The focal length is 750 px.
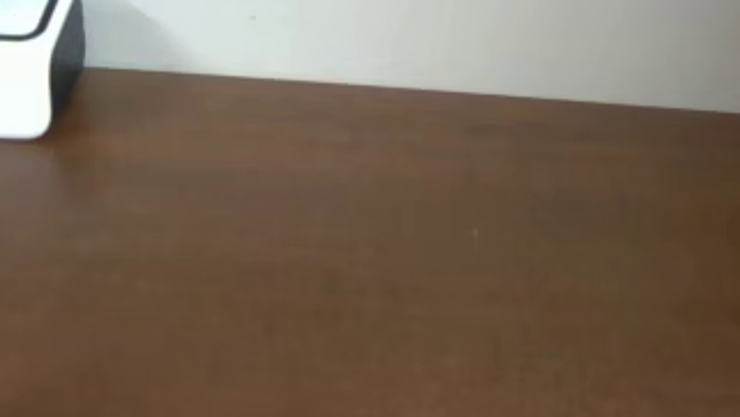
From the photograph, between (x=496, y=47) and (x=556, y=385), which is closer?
(x=556, y=385)

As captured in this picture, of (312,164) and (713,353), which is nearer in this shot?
(713,353)

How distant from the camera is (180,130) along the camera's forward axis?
0.531m

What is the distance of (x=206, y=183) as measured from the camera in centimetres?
47.4

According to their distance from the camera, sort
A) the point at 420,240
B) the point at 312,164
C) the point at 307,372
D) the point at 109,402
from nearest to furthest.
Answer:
1. the point at 109,402
2. the point at 307,372
3. the point at 420,240
4. the point at 312,164

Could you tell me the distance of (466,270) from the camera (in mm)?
417

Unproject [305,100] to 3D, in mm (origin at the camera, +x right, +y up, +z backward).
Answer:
(-52, 87, -595)

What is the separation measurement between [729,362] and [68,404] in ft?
1.004

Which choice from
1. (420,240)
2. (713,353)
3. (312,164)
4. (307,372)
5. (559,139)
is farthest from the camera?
(559,139)

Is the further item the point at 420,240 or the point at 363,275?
the point at 420,240

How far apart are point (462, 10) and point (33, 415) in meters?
0.432

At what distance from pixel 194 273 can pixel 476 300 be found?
0.148 meters

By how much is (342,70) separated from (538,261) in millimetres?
268

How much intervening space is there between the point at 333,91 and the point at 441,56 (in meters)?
0.094

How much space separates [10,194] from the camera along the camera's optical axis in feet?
1.454

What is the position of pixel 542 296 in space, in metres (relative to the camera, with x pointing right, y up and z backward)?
(0.091, -0.046, -0.402)

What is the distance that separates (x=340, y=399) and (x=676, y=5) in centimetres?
43.8

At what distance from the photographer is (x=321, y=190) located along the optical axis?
0.477 m

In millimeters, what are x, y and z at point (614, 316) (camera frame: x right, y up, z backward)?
(125, -55, -392)

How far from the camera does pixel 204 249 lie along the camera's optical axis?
413mm

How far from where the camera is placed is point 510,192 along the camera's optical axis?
494 mm

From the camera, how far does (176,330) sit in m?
0.356

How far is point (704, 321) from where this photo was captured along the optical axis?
39.7 cm
